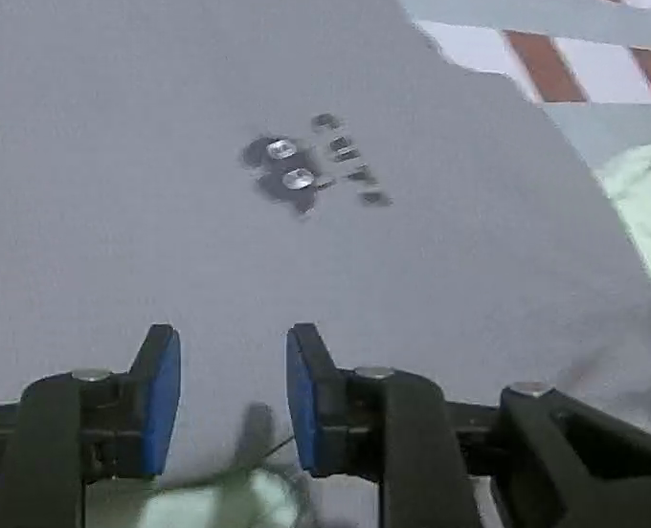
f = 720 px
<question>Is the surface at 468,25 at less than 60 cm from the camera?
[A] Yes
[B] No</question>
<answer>A</answer>
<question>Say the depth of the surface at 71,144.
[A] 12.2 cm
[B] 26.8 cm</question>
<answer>B</answer>
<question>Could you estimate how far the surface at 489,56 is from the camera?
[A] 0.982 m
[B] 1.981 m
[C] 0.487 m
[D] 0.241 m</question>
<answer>C</answer>
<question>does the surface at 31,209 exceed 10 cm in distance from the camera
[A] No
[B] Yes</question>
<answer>B</answer>
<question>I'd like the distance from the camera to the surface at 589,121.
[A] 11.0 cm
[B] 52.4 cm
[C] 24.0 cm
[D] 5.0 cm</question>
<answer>B</answer>
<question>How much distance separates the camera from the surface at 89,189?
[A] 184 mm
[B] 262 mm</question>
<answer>B</answer>
